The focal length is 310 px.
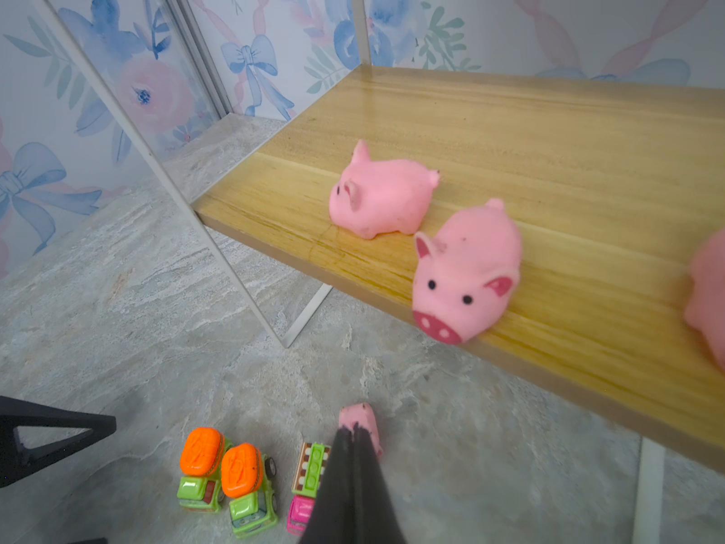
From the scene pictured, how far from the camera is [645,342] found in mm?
99

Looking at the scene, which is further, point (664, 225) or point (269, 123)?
point (269, 123)

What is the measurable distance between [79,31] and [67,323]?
44.5 centimetres

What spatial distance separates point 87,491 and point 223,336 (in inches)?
6.01

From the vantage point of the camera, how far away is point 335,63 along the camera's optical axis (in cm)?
50.3

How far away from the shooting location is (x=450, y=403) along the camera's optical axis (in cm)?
25.1

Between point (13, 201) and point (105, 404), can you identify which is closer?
point (105, 404)

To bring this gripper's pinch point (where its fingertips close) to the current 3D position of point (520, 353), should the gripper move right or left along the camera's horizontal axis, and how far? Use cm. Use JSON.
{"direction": "right", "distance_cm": 5.6}

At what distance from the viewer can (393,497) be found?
0.715 feet

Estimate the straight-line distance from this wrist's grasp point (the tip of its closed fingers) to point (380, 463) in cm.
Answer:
16.3

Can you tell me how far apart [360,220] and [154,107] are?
0.68 metres

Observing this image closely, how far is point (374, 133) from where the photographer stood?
20.1 cm

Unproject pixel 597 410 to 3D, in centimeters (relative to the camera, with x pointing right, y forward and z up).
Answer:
(7.2, 9.7, -4.0)

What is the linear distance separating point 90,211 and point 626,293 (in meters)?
0.75

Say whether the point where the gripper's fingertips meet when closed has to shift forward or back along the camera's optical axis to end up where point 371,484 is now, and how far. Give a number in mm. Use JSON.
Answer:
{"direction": "back", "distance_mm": 25}

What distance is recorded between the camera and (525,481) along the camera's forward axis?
215 mm

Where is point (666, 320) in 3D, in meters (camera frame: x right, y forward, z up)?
(0.098, 0.102, -0.015)

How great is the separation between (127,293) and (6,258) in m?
0.29

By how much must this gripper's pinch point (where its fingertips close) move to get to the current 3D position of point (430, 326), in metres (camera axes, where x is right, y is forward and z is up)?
(0.026, 0.007, 0.033)

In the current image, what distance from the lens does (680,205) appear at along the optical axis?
130 millimetres

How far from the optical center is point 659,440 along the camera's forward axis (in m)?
0.09

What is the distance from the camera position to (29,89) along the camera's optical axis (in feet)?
1.44

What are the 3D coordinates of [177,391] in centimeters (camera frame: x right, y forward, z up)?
(-17.8, 28.7, -10.8)

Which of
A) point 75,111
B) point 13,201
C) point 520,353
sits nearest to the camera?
point 520,353

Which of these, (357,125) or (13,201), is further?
(13,201)

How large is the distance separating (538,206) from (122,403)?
37.5cm

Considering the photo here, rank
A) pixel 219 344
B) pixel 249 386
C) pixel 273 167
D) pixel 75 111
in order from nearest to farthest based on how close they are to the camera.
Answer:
pixel 273 167
pixel 249 386
pixel 219 344
pixel 75 111
